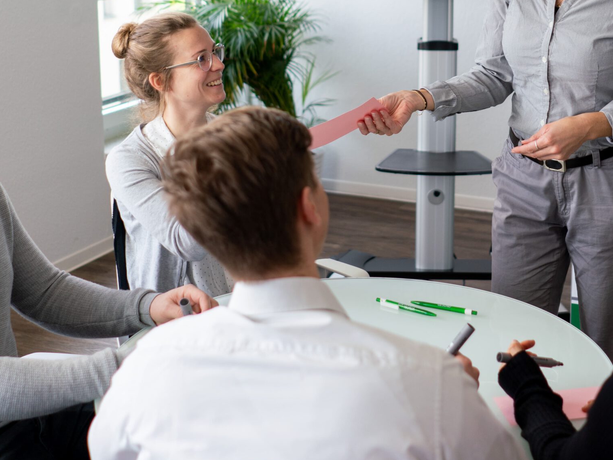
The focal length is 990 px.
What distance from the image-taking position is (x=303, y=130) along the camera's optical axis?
1.19m

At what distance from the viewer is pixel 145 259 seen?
2.29 metres

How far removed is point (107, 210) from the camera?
467 cm

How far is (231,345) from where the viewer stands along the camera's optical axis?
1.12 m

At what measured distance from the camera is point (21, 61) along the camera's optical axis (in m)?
3.98

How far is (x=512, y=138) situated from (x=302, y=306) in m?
1.42

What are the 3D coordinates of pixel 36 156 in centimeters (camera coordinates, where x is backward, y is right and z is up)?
(-412, -112, 30)

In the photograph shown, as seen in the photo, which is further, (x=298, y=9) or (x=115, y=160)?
(x=298, y=9)

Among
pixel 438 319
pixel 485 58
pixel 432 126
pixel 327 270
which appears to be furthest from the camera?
pixel 432 126

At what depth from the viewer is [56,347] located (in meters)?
3.62

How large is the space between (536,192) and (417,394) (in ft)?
4.32

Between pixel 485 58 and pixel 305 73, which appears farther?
pixel 305 73

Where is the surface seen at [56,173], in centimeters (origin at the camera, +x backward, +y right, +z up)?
(-427, -107, 24)

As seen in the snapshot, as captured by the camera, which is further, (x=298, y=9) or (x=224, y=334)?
(x=298, y=9)

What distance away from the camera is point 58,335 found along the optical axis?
11.7ft

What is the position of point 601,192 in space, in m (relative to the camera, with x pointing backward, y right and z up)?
(-2.24, 0.67, 0.09)

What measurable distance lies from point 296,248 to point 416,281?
3.49ft

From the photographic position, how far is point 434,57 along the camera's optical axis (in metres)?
3.90

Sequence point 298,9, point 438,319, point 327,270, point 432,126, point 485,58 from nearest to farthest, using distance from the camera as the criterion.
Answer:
point 438,319
point 485,58
point 327,270
point 432,126
point 298,9

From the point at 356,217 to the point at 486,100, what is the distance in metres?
2.67

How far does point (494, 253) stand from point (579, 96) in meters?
0.46

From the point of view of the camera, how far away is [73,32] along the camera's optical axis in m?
4.25

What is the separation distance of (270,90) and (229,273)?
3.81m
